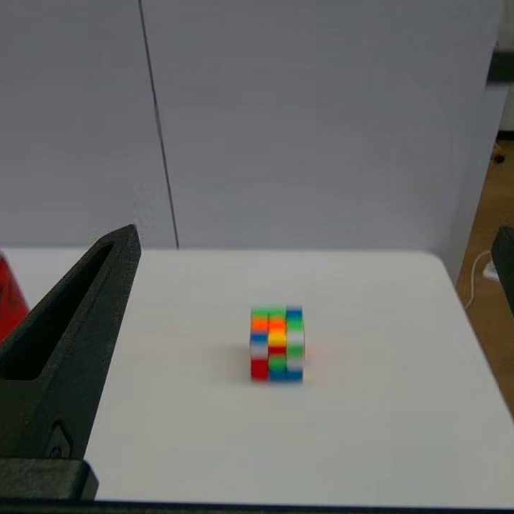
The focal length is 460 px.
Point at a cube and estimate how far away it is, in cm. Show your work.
Location: (278, 334)
Edge pixels: (277, 305), (277, 381)
Size in the image = 381 - 305 = 76 px
True size ~ 8.3 cm
Distance from the camera = focal length * true size / size in the image = 460 * 8.3 / 76 = 50.2 cm
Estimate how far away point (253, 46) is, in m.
0.548
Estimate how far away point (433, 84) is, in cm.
56.5
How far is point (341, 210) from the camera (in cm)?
67.2
